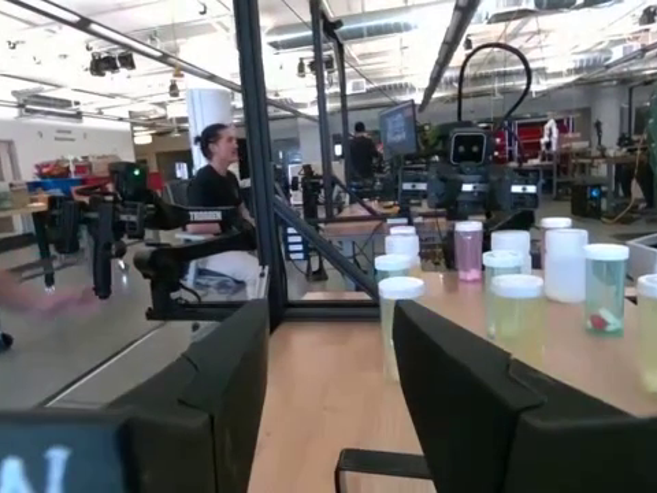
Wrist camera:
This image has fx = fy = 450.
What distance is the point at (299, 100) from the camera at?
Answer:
432.1 cm
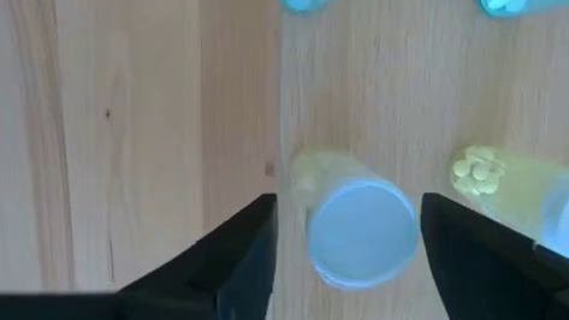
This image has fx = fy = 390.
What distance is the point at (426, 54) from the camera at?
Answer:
14.4 cm
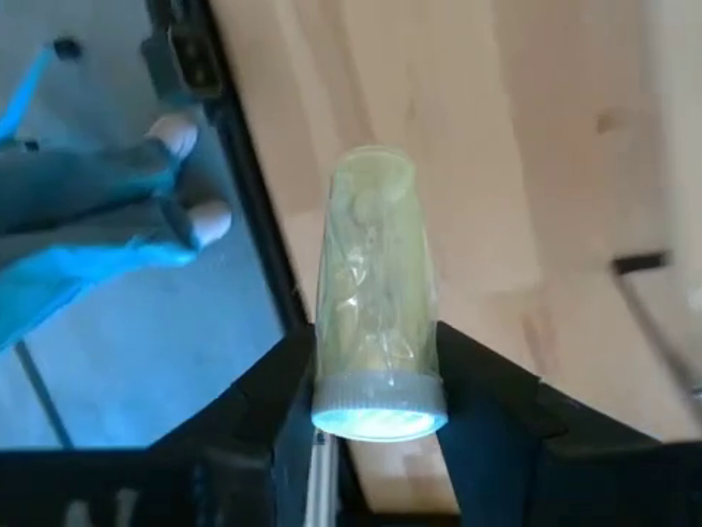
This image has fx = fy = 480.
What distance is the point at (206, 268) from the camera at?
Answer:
143.9 cm
